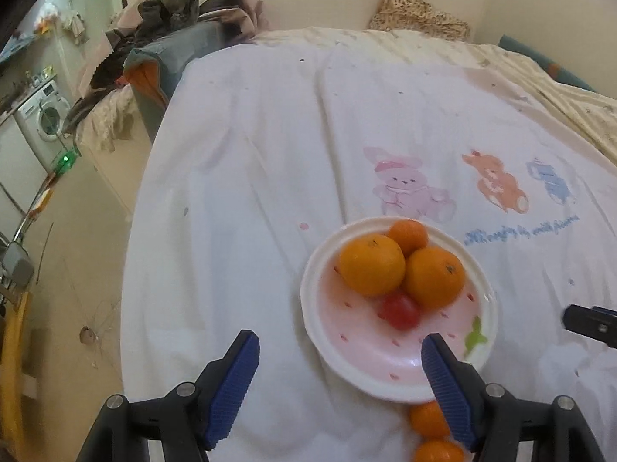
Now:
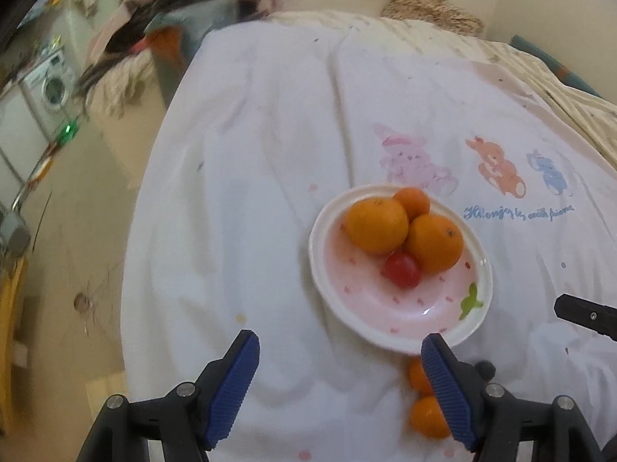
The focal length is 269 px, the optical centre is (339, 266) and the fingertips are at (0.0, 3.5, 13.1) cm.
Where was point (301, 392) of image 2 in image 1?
[301, 445]
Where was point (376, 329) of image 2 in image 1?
[375, 379]
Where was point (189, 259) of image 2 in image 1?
[180, 312]
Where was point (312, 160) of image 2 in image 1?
[302, 195]
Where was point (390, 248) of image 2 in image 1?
[387, 290]
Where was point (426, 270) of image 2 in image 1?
[426, 308]
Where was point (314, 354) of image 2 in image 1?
[312, 406]
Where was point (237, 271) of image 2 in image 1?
[228, 324]
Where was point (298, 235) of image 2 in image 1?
[289, 281]
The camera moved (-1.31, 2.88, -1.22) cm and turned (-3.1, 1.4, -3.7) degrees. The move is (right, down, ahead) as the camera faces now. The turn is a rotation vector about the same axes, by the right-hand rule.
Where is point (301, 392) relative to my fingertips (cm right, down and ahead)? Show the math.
In image 1: (301, 445)
Lens distortion: too large to triangulate
Depth ≈ 19.9 cm
Right of the camera ≈ -3.1 cm
Down from the camera ≈ 10.2 cm
From the fingertips = (right, down, depth) − fingertips = (-3.1, 10.2, 19.9) − (0.0, 3.5, 13.1) = (-3.1, 6.7, 6.8) cm
Would closing now pinch that exact spot? no
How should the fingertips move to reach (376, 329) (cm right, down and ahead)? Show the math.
In image 1: (375, 379)
Lens distortion: too large to triangulate
Depth ≈ 22.6 cm
Right of the camera ≈ 3.2 cm
Down from the camera ≈ 5.5 cm
From the fingertips = (right, down, depth) − fingertips = (3.2, 5.5, 22.6) − (0.0, 3.5, 13.1) = (3.2, 2.0, 9.5) cm
Would closing now pinch that exact spot? no
